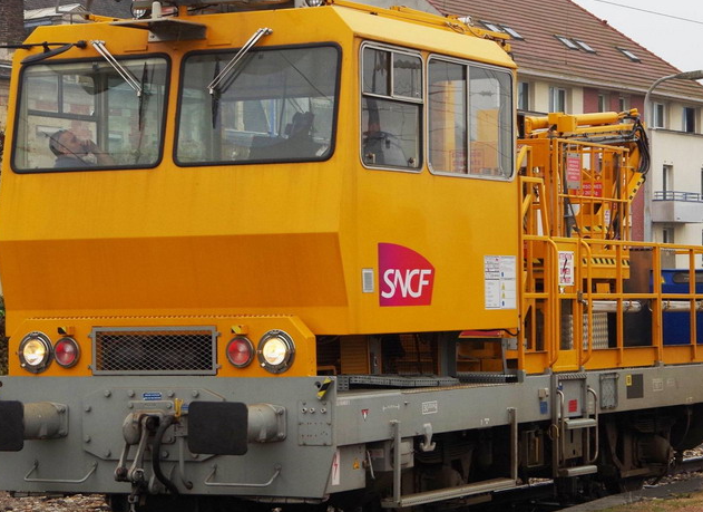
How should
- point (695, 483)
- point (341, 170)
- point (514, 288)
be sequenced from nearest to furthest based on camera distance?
point (341, 170) < point (514, 288) < point (695, 483)

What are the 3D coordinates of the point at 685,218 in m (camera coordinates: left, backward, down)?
(-11.88, -52.38, -1.35)

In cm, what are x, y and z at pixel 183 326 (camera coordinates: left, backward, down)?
(110, -967, 46)

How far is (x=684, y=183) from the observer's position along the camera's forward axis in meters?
54.8

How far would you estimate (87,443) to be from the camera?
9.67 m

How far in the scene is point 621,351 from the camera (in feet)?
41.5

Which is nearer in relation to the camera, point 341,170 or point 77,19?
point 341,170

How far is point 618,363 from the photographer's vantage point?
1268 centimetres

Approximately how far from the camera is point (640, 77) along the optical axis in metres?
52.2

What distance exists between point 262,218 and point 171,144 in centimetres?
86

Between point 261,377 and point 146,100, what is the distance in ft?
6.74

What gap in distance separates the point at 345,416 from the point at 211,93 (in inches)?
89.9

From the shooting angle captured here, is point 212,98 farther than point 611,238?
No

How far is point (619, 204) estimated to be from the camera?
13957mm

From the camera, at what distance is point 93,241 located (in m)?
9.76

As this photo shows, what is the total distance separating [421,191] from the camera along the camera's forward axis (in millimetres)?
9886

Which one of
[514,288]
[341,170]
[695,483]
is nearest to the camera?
[341,170]

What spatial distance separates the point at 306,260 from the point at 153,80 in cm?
169

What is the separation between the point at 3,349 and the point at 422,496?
1275 cm

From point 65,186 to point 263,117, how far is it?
1495 millimetres

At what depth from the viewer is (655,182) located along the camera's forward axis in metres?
53.5

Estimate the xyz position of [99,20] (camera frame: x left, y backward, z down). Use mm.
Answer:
(1780, -10444, -1662)
